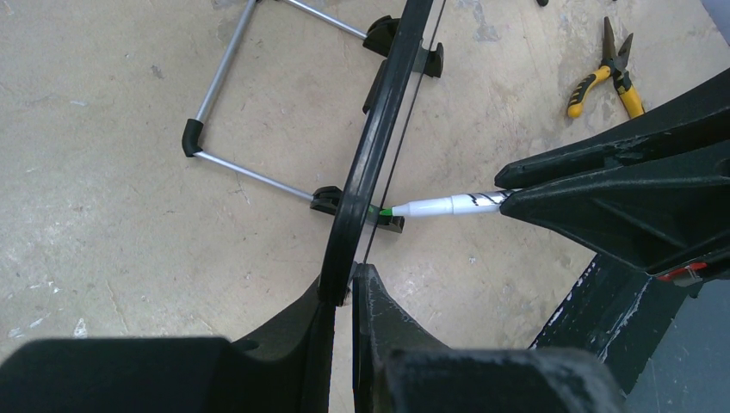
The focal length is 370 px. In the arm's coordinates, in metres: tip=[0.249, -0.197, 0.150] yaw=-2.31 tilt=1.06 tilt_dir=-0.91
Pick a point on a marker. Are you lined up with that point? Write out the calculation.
Marker: pixel (479, 202)
Going straight down, the gripper lands at: (304, 276)
Error right in the picture ≈ 0.062 m
Error up in the picture ≈ 0.033 m
Picture right, in the arm's axes = (cos(yaw), sin(yaw)) = (cos(-2.31), sin(-2.31)) = (-0.674, -0.739)
Picture up, in the arm's axes = (-sin(yaw), cos(yaw)) = (0.739, -0.674)
Move = error right × picture right + error up × picture up = 0.062 × (-0.674, -0.739) + 0.033 × (0.739, -0.674) = (-0.017, -0.068) m
Goal = tip + move = (0.249, -0.197) + (-0.017, -0.068) = (0.232, -0.265) m
Length of the move = √((-0.017)² + (-0.068)²) = 0.070 m
Lined up (within 0.02 m)? 0.070 ≥ 0.02, so no
